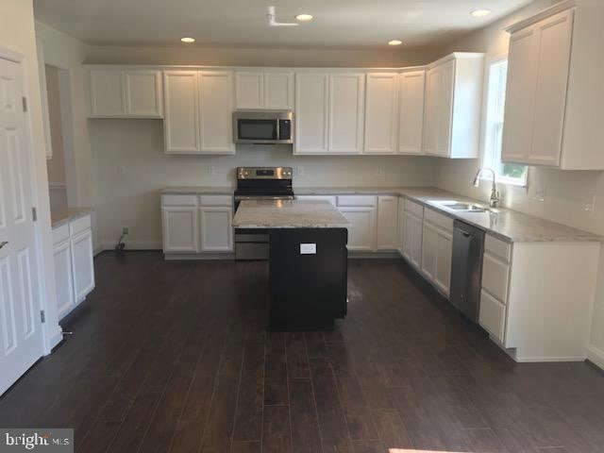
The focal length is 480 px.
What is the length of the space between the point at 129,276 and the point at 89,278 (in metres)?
0.87

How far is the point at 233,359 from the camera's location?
3375 millimetres

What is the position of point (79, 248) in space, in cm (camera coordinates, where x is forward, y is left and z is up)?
(426, 198, -20)

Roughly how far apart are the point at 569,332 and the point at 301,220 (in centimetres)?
208

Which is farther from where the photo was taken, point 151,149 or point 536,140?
point 151,149

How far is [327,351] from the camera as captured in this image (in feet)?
11.5

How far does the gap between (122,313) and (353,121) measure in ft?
11.9

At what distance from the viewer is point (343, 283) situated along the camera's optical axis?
3861 millimetres

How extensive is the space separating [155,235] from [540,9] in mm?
5142

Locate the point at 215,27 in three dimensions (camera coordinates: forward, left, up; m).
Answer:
(5.09, 0.92, 2.11)

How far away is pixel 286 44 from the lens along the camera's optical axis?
6.05 metres

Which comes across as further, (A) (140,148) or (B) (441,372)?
(A) (140,148)

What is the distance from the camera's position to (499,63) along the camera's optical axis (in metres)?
4.66

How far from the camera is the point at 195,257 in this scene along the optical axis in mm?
6188

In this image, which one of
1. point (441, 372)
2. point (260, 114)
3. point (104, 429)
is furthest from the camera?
point (260, 114)

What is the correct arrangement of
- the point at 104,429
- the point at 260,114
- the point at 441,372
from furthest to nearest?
the point at 260,114 > the point at 441,372 > the point at 104,429

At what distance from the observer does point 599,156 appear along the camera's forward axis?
3170mm

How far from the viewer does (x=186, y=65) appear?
6078mm

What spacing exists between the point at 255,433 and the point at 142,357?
128 centimetres

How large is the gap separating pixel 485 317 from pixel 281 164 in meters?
3.68

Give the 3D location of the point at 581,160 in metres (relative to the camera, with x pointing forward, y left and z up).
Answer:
(3.19, -1.86, 0.44)

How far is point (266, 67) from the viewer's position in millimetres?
6023

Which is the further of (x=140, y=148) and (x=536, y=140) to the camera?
(x=140, y=148)
